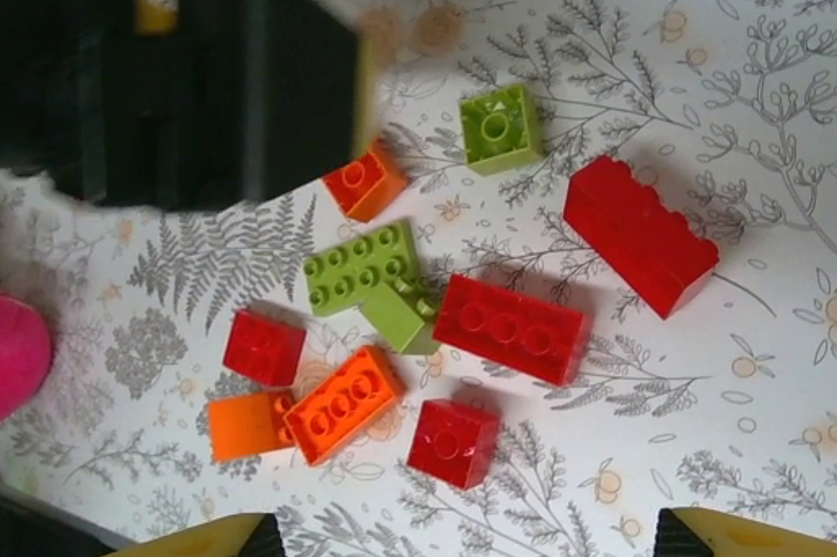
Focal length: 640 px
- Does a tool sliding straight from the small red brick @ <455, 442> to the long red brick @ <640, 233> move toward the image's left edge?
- no
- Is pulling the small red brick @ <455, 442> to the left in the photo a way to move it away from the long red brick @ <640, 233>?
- yes
